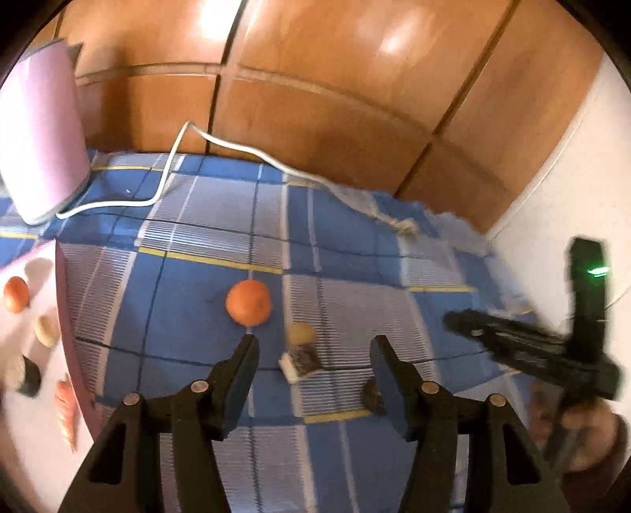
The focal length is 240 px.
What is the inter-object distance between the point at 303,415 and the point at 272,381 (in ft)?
0.131

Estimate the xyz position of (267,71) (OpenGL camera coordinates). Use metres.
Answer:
(-0.069, 0.305, -0.263)

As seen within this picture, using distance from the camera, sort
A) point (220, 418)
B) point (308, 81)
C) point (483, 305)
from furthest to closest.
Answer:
point (483, 305) → point (308, 81) → point (220, 418)

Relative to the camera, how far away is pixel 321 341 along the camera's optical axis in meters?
0.235

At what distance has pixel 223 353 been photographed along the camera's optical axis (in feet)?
0.626

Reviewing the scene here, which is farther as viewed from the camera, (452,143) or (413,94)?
(452,143)

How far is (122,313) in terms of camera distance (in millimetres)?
168

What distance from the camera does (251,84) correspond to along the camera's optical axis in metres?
0.276

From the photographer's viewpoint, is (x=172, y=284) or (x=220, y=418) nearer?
(x=220, y=418)

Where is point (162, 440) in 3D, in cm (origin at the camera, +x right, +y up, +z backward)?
(-11.5, -12.6, -12.4)

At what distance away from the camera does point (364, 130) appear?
0.361 meters

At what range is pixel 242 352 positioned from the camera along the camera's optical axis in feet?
0.312

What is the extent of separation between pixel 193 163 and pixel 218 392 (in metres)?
0.360

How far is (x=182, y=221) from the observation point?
9.94 inches

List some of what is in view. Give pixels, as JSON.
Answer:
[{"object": "pink tray", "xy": [51, 355]}]

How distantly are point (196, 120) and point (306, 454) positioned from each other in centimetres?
46.2

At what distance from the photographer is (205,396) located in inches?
2.69

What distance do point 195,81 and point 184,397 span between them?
1.335 feet
